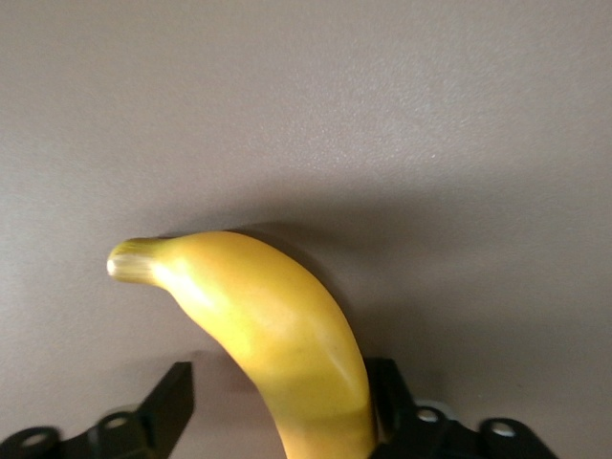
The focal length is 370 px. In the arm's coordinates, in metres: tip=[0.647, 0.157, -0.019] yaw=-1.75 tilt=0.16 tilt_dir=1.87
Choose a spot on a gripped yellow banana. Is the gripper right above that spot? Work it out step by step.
Gripped yellow banana: pixel (269, 311)
Where the gripper would land: (285, 373)
Offset right in the image ≈ 0.003 m
Offset up in the image ≈ 0.044 m
Image right, in the arm's axes = (cos(yaw), sin(yaw)) = (cos(-1.75), sin(-1.75)) = (-0.178, -0.984)
Image up, in the arm's axes = (-sin(yaw), cos(yaw)) = (0.984, -0.178)
Move = offset right × image right + offset up × image up = 0.003 × (-0.178, -0.984) + 0.044 × (0.984, -0.178) = (0.043, -0.011) m
Target = tip + move = (0.647, 0.157) + (0.043, -0.011) = (0.690, 0.146) m
Distance to move = √(0.043² + (-0.011)²) = 0.044 m
Lined up (within 0.02 m)? 0.044 ≥ 0.02, so no
